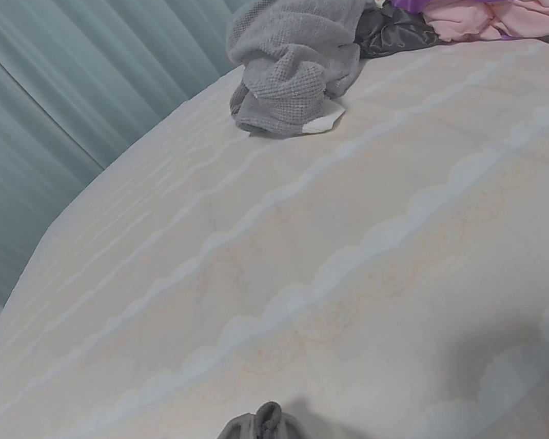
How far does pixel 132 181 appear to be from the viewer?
0.477 meters

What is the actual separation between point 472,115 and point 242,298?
0.603ft

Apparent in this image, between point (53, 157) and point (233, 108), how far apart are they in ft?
4.691

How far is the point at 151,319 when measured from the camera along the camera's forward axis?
0.154 meters

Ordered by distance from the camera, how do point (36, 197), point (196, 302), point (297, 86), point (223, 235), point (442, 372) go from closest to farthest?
point (442, 372) → point (196, 302) → point (223, 235) → point (297, 86) → point (36, 197)

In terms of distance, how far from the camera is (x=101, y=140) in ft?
4.081

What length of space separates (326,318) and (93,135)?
1.553 metres

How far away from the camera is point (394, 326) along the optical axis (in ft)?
0.284

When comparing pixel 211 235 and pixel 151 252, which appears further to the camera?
pixel 151 252

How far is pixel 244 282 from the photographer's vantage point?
13.8 centimetres

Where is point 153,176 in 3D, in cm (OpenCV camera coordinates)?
(-19.1, -7.4, 40.4)

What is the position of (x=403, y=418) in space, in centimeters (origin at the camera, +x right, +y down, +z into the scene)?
(4.2, 5.9, 6.3)

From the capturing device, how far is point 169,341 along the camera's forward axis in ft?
0.434

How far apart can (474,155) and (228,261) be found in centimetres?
15.2

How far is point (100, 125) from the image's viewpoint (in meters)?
1.210

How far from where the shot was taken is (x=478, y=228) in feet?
0.320

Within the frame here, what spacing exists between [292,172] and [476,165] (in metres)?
0.116

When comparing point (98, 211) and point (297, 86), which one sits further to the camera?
point (98, 211)

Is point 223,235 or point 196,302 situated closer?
point 196,302

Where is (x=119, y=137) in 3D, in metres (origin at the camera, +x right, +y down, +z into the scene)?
(-0.791, -0.459, 1.264)

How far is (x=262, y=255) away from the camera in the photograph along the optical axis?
0.480 feet

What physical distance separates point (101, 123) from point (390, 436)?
5.158 ft

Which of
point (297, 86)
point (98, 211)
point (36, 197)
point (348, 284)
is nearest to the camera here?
point (348, 284)
